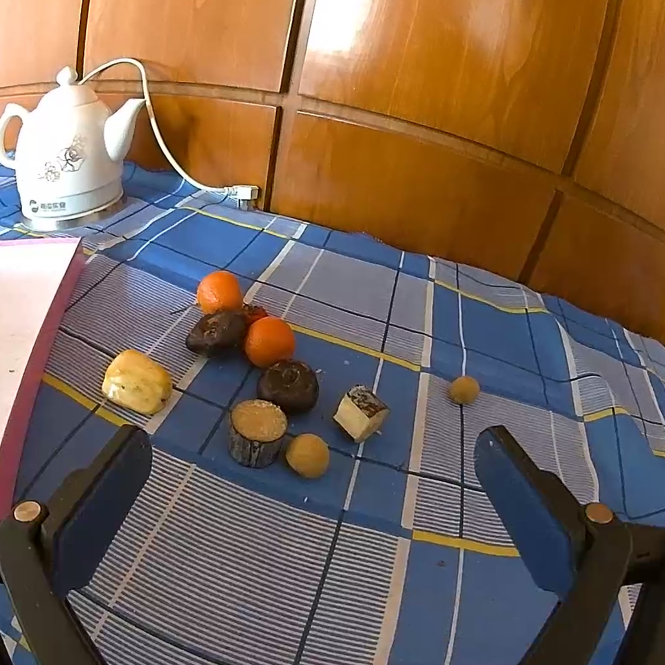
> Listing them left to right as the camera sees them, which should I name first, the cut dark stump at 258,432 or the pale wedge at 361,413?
the cut dark stump
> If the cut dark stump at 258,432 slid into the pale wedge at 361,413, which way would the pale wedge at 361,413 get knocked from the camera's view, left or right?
right
